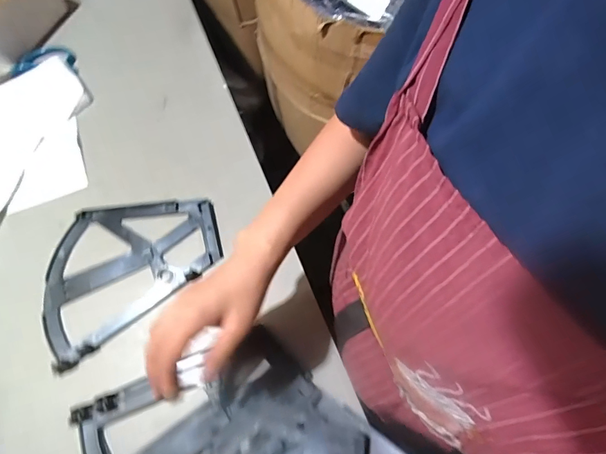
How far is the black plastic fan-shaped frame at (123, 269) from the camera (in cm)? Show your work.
Edges: (43, 327), (212, 203)
Physical size ≈ 29.7 cm
Size in pixels = √((212 − 43)² + (327 − 203)²) = 210 px
Focal length ≈ 390 px
Depth = focal length × physical size / size in pixels = 390 × 29.7 / 210 = 55.2 cm
